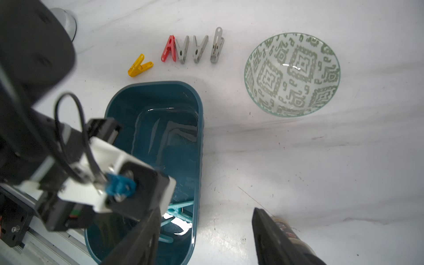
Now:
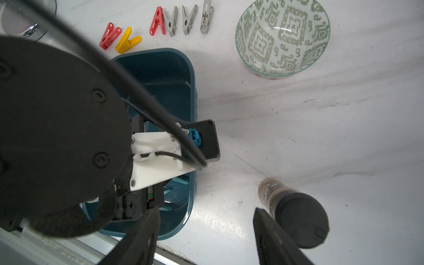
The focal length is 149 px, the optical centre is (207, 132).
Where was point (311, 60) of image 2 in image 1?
[320, 102]
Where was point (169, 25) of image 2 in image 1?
[181, 53]
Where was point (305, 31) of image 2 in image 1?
[314, 69]
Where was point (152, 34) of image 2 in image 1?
[163, 60]
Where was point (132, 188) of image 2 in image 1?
hidden
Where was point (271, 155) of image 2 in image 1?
[278, 191]
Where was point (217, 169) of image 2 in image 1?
[221, 202]
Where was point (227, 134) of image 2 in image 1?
[233, 166]
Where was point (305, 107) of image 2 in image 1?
[313, 145]
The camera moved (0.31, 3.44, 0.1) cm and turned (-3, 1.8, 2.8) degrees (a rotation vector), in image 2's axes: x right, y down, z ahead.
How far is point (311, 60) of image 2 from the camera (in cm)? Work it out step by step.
Same point in image 1: (320, 102)
Lens distortion: small, but non-square pixels can throw off triangulation
Estimated depth: about 19.3 cm
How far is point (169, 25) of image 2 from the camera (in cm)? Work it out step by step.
Same point in image 1: (181, 53)
Lens distortion: small, but non-square pixels can throw off triangulation
Estimated depth: about 30.2 cm
